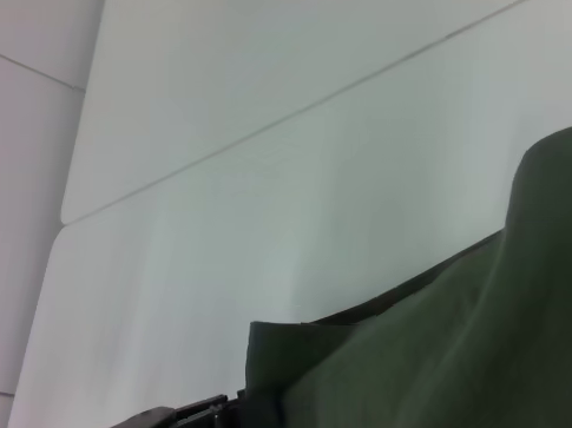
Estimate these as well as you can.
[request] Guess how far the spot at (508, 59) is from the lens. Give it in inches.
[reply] around 14.9 in
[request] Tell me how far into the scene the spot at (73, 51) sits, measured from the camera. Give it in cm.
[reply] around 98.9 cm
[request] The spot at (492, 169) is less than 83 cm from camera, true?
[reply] yes
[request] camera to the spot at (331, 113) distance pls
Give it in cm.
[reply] around 49.2 cm
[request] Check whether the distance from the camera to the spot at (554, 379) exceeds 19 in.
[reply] no
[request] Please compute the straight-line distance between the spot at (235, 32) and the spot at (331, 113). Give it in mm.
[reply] around 203 mm
